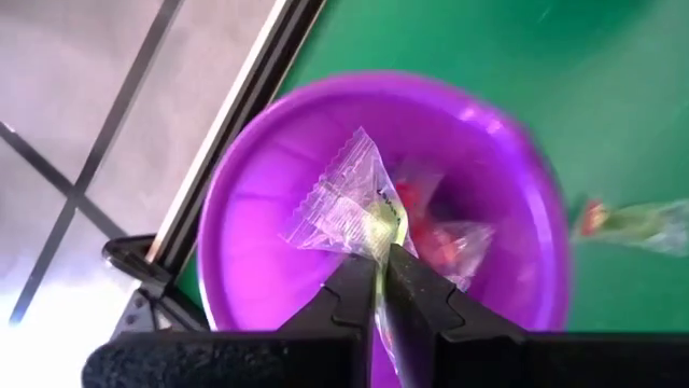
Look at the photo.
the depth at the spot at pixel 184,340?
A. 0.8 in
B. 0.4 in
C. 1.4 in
C

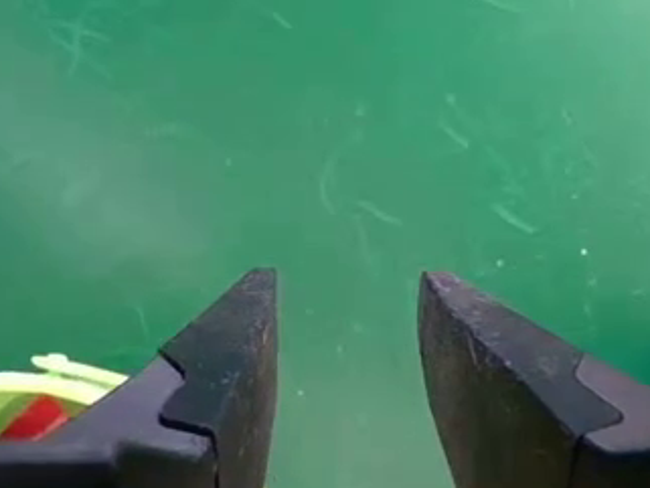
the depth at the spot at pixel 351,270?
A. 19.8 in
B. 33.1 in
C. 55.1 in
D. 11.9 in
D

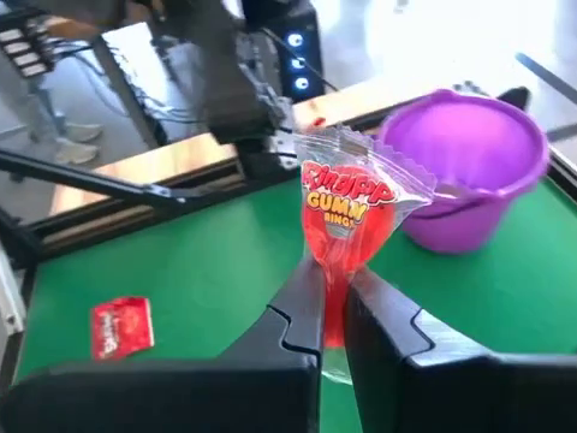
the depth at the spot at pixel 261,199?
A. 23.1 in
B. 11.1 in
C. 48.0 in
A

